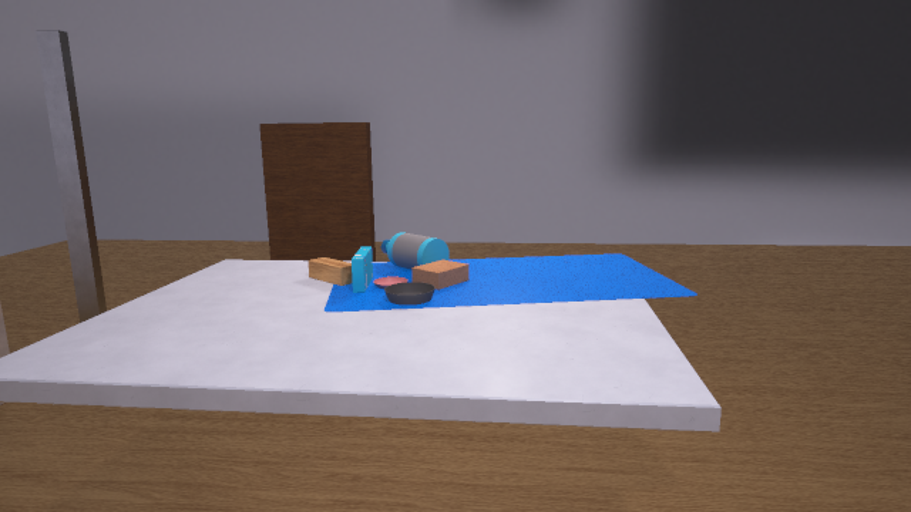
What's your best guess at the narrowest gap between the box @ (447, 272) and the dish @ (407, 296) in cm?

2.9

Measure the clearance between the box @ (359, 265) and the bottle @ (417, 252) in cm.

6.2

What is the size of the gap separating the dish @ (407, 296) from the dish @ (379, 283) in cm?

2.3

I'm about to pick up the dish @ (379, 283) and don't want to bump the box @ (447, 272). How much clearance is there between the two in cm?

0.9

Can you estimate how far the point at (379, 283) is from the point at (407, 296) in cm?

14.8

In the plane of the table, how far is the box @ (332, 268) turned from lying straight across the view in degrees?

42

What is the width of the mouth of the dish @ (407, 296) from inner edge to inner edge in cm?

8.0

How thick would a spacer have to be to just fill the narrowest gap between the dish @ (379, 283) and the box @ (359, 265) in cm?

1.0

